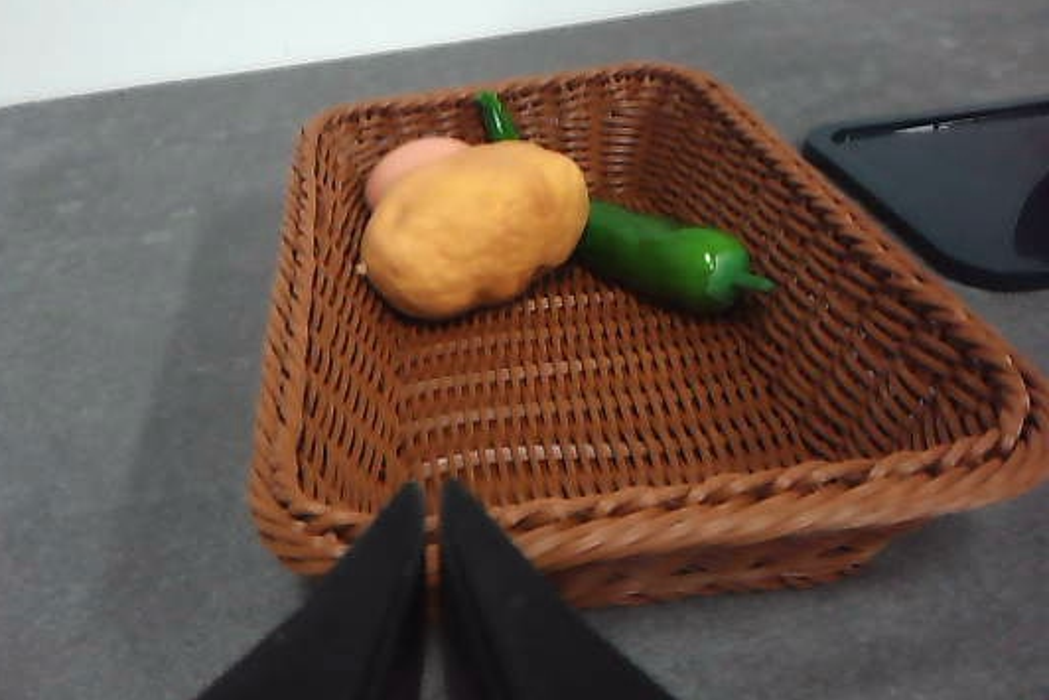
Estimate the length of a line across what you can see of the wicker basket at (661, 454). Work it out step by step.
Physical size ≈ 19.3 cm
Opposite edges: (263, 371), (957, 299)
Apparent size = √((957 − 263)² + (371 − 299)²) = 698 px
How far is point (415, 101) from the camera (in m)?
0.436
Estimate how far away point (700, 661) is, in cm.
23.2
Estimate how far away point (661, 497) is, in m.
0.198
